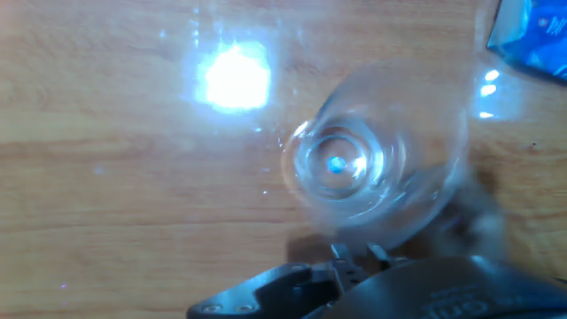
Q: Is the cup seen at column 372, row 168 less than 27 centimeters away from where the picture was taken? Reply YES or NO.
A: NO
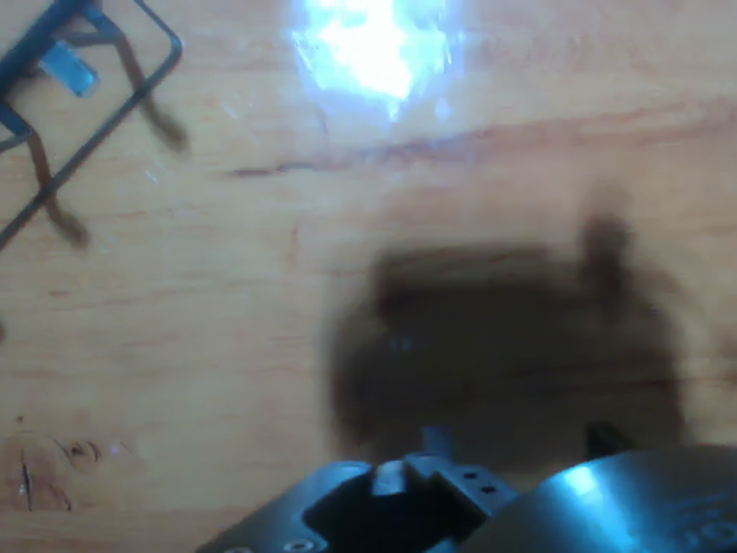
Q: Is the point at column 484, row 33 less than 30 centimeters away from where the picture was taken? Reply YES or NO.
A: NO
